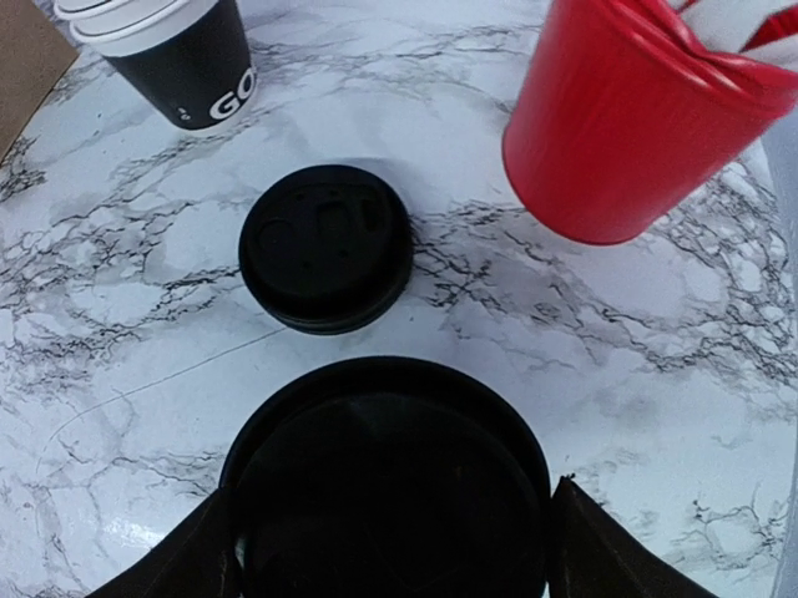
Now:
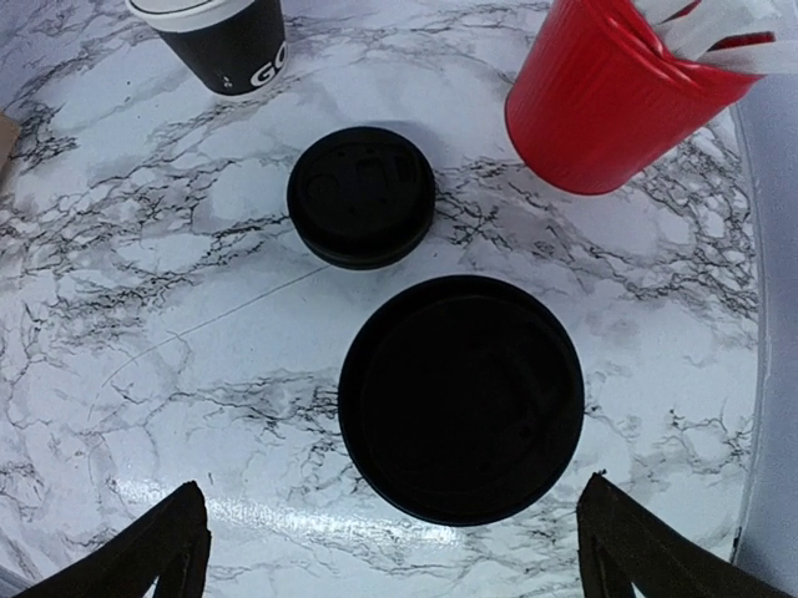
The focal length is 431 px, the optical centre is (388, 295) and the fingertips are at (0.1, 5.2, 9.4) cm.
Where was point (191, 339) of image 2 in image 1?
[136, 400]
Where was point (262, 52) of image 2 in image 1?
[221, 80]
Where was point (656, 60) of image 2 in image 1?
[683, 56]
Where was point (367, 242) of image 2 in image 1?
[323, 303]
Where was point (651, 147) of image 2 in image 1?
[678, 182]
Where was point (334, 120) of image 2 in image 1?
[304, 157]
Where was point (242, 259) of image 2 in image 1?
[192, 315]
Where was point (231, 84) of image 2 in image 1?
[189, 116]
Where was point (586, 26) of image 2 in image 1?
[589, 22]
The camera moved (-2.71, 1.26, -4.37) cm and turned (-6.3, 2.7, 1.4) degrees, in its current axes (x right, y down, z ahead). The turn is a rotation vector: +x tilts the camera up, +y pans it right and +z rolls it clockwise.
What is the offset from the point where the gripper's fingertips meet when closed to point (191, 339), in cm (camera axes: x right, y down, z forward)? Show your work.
Same point in image 1: (136, 400)
Lens distortion: too large to triangulate
Estimated depth ≈ 25.4 cm
Right of the camera ≈ -12.6 cm
Down from the camera ≈ 2.8 cm
Offset = (right, down, depth) - fingertips = (-12.6, 2.8, 25.4) - (0.1, 5.2, 9.4) = (-12.7, -2.4, 16.0) cm
Between the fingers? no
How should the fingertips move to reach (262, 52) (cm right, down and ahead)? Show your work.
Same point in image 1: (221, 80)
Lens distortion: too large to triangulate
Estimated depth ≈ 23.0 cm
Right of the camera ≈ -7.8 cm
Down from the camera ≈ -15.0 cm
Offset = (right, down, depth) - fingertips = (-7.8, -15.0, 23.0) - (0.1, 5.2, 9.4) = (-7.9, -20.2, 13.6) cm
Between the fingers? no
